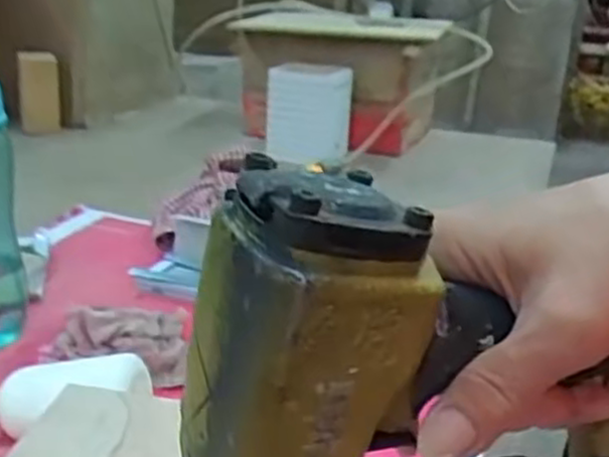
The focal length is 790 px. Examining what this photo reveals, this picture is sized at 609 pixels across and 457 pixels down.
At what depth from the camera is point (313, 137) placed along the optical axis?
1310 millimetres

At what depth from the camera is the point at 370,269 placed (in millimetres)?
215

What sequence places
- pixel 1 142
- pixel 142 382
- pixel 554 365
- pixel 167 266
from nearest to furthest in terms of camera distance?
pixel 554 365 < pixel 142 382 < pixel 1 142 < pixel 167 266

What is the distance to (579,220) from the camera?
261mm

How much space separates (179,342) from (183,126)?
0.871m

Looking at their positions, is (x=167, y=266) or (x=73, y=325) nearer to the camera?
(x=73, y=325)

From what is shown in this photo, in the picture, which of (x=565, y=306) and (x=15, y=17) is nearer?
(x=565, y=306)

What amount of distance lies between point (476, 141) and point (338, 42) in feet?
1.190

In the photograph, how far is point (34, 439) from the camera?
38.4 cm

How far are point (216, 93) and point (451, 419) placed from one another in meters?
2.619

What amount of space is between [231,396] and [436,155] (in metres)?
1.253

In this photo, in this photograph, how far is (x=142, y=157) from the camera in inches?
55.21

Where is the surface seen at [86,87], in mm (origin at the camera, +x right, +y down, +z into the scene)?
(-425, -275, 1532)

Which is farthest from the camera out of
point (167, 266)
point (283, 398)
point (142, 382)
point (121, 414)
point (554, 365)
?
point (167, 266)

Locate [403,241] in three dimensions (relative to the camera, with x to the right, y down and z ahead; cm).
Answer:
(2.7, 0.3, 21.8)

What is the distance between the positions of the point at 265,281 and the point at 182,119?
1.368 meters

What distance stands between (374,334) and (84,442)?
0.226 meters

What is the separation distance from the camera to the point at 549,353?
0.794ft

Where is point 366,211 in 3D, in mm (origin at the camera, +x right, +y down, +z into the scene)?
(17, -5, 217)

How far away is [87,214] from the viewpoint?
1.008 m

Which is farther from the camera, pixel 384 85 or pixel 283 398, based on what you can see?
pixel 384 85

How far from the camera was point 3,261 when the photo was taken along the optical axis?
709mm

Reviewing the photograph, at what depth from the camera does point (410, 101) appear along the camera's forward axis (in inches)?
52.36
